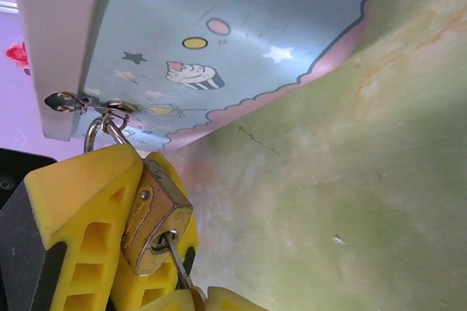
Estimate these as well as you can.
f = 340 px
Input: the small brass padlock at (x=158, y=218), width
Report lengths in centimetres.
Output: 1.9 centimetres
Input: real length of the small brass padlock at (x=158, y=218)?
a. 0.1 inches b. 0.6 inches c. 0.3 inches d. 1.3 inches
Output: d.
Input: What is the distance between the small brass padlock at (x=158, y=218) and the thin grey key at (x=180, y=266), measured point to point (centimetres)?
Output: 2.1 centimetres
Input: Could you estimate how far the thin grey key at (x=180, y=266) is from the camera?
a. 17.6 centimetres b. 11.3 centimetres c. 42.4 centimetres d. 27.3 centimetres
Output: b.
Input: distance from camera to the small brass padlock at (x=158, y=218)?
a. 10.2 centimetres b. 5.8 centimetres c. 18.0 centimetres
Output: a.
